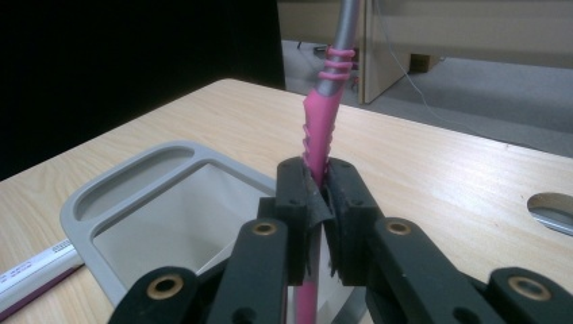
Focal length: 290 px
The spot at (370, 85) appears at a camera distance of one hundred sixty-five centimetres.
Seen from the camera, the pink-and-grey toothbrush at (322, 127) lies at a depth of nine centimetres.
The estimated depth of the spot at (377, 104) from the camera is one hundred seventy-two centimetres.
In this image, the depth of the spot at (542, 84) is roughly one hundred sixty-seven centimetres.
The distance of the spot at (542, 84) from the pink-and-grey toothbrush at (322, 127) is about two hundred nineteen centimetres.
The spot at (552, 70) appears at a camera distance of one hundred seventy-eight centimetres.
The actual distance between the spot at (493, 173) and the spot at (370, 85) is close to one hundred forty-seven centimetres.
